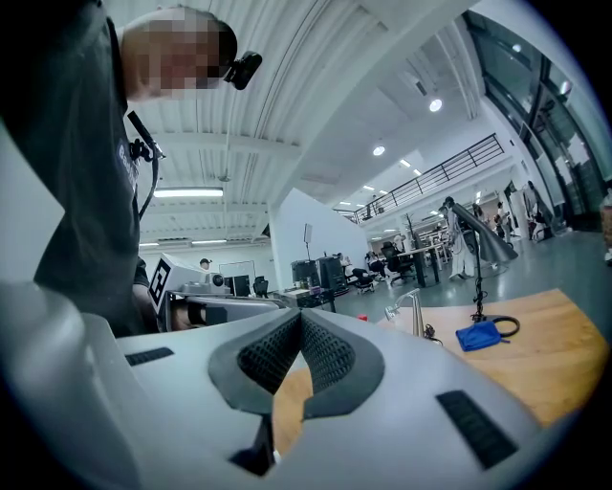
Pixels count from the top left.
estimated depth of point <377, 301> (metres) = 2.27
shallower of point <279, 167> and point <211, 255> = point <279, 167>
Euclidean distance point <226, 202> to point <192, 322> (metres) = 2.82
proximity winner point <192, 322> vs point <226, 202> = point <192, 322>
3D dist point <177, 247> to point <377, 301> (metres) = 5.35
